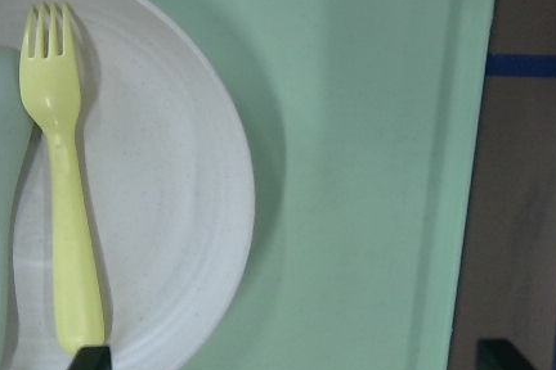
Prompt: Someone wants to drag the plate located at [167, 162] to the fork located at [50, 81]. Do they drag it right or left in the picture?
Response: left

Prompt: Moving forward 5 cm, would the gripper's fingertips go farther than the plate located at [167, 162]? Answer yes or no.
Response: no

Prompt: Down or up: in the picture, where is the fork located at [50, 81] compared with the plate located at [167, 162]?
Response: up

